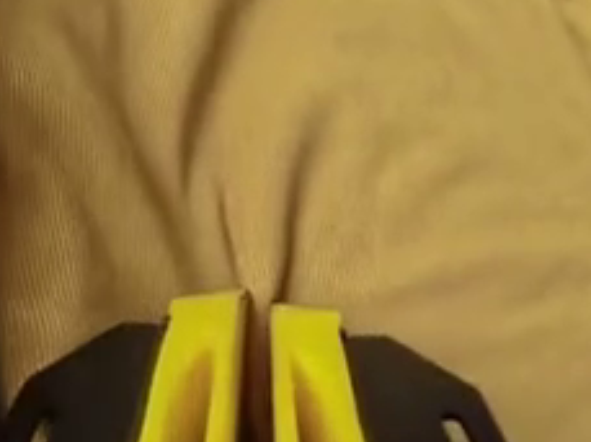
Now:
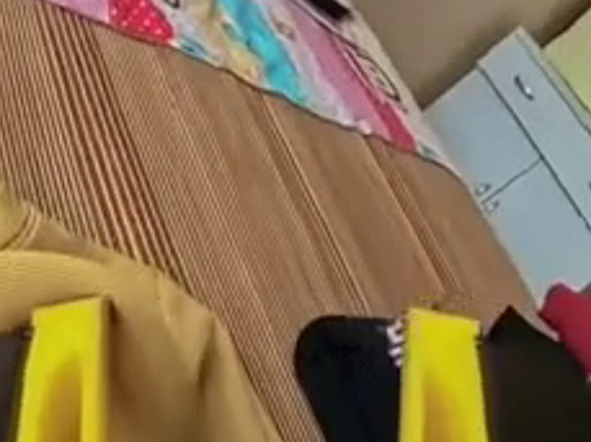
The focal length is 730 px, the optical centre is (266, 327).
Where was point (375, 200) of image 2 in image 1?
out of view
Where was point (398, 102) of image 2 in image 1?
out of view
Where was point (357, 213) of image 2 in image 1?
out of view
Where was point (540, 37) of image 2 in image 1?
out of view
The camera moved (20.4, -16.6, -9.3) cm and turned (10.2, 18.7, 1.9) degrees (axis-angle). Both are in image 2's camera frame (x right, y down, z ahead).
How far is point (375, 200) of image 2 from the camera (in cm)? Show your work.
In image 1: out of view, so can't triangulate
Depth ≈ 131.9 cm
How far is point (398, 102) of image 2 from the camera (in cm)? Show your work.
In image 1: out of view, so can't triangulate
Depth ≈ 176.5 cm
